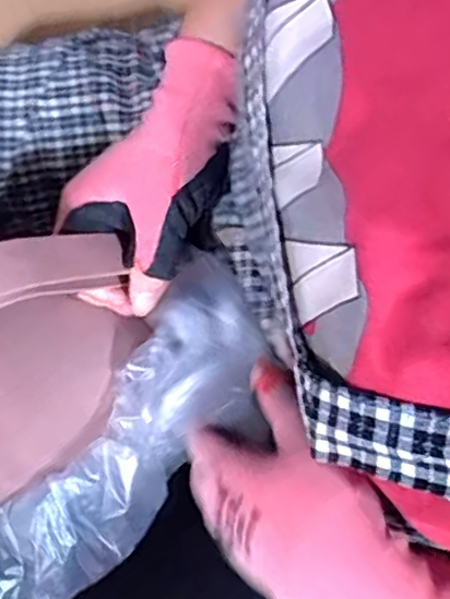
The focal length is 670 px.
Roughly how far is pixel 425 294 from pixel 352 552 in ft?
0.350

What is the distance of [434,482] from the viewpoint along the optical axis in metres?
0.220

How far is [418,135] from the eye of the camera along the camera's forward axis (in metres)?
0.229

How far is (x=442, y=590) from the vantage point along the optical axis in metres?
0.253

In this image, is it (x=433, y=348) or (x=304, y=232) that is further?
(x=304, y=232)

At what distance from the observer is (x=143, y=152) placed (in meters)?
0.331

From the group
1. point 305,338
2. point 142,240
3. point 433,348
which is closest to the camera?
point 433,348

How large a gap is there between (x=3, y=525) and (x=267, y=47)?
10.06 inches

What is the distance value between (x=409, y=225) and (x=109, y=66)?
275 mm

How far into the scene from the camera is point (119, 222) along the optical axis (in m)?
0.337

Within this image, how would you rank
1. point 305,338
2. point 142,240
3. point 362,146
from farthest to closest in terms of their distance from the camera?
1. point 142,240
2. point 305,338
3. point 362,146

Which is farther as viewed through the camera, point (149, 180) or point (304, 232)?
point (149, 180)

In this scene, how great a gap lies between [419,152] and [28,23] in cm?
45.9

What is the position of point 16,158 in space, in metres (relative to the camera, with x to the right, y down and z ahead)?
(-0.131, -0.089, 0.413)

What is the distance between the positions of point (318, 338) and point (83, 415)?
15.8 centimetres

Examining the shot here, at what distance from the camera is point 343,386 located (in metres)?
0.236

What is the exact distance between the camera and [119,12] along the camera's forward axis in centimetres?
59.7

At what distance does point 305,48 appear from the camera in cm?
25.3

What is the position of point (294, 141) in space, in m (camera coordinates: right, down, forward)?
(0.026, -0.061, 0.265)

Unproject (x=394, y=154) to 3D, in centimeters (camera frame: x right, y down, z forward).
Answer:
(5.6, -4.8, 23.1)

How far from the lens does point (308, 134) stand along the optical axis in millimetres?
258

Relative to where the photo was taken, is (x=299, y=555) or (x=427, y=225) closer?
(x=427, y=225)

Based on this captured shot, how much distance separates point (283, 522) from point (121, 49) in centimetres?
32.3
